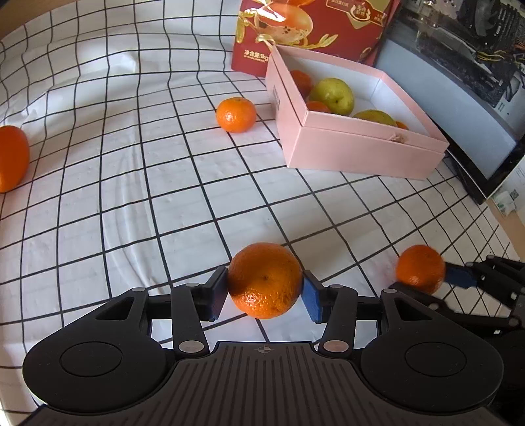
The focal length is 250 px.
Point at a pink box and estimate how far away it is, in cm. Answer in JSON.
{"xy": [361, 151], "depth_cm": 22.7}
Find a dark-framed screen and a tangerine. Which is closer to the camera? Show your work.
Dark-framed screen: at (459, 108), depth ≈ 26.3 cm
Tangerine: at (236, 115), depth ≈ 23.7 cm
Depths: 23.7 < 26.3
Closer to the camera: tangerine
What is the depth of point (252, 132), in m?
0.266
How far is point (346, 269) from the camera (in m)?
0.188
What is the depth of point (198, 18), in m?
0.294
